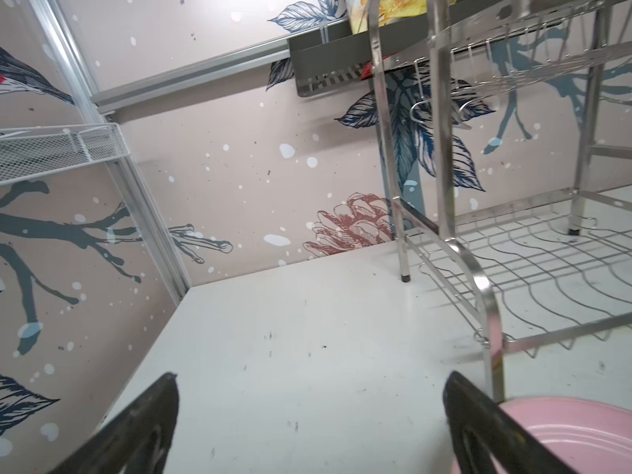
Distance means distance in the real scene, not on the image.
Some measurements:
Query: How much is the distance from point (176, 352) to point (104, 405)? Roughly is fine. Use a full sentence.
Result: The actual distance between point (176, 352) and point (104, 405) is close to 5 in.
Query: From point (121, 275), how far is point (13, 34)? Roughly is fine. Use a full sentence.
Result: The distance separating point (121, 275) and point (13, 34) is roughly 16 in.
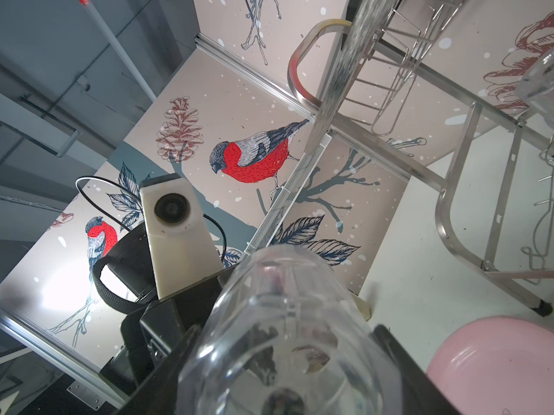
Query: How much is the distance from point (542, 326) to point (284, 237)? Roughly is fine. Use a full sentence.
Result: The actual distance between point (542, 326) and point (284, 237) is close to 25 in.
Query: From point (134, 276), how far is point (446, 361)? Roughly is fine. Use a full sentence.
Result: The distance separating point (134, 276) and point (446, 361) is roughly 15 in.
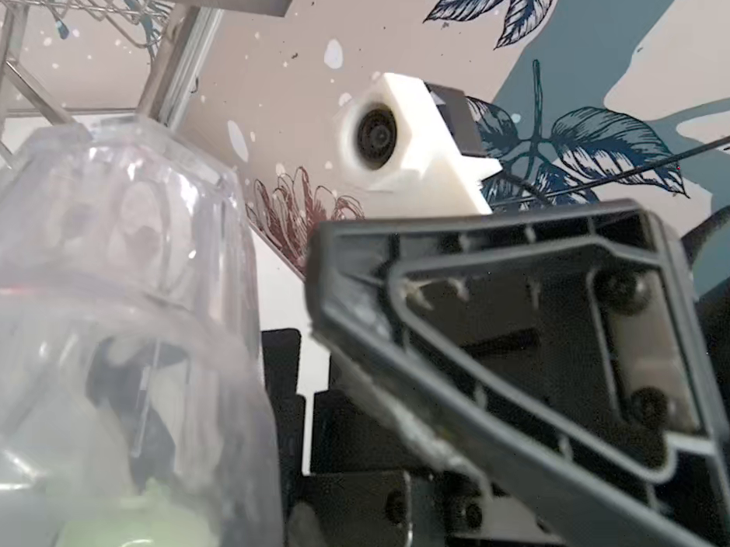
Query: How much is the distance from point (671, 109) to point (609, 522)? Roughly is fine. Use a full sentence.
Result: The actual distance between point (671, 109) and point (609, 522) is close to 22 in.
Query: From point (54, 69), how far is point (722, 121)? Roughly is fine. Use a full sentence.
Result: The distance separating point (54, 69) and point (722, 121) is roughly 29 in.
